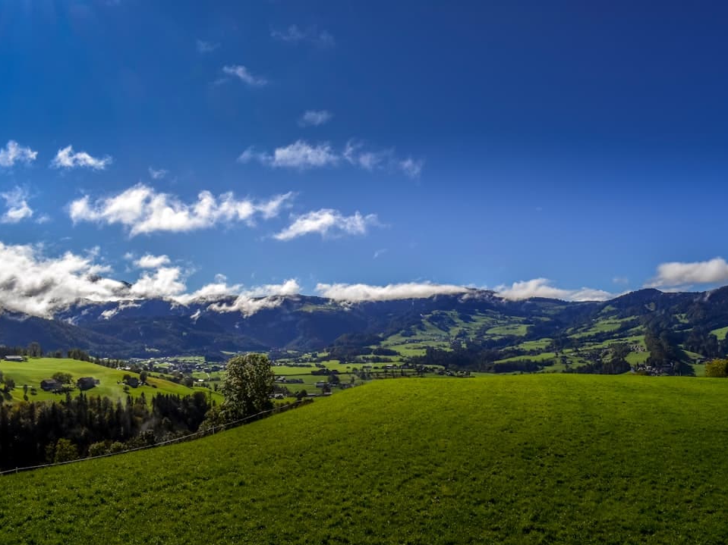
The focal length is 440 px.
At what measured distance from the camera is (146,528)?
27.9 m

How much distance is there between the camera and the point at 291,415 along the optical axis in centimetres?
5466

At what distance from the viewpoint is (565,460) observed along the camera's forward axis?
115ft

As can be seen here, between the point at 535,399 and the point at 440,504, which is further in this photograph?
the point at 535,399

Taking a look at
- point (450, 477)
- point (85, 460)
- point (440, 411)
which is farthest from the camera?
point (440, 411)

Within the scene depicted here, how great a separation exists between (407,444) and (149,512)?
20.6m

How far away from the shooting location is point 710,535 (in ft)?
85.7

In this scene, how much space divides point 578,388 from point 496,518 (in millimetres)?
34620

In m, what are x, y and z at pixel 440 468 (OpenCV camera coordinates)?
(6.12, 15.64, 34.93)

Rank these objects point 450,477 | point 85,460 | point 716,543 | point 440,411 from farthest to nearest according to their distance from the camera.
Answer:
point 440,411
point 85,460
point 450,477
point 716,543

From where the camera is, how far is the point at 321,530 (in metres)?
27.6

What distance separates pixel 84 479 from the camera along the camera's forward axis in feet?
113

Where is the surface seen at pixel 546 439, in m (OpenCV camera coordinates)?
(16.36, 15.09, 39.13)

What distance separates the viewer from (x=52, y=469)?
121ft

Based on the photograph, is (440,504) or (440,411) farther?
(440,411)

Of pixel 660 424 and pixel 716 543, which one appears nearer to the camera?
pixel 716 543

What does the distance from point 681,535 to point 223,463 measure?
32.9 metres

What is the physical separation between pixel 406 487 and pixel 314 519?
7.18m

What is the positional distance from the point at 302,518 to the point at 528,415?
2683cm

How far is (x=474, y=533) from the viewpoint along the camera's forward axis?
27346 mm

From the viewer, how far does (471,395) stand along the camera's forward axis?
179 ft

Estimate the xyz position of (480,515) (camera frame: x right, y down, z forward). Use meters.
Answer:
(7.74, 16.17, 28.96)

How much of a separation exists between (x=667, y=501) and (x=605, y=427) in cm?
1250
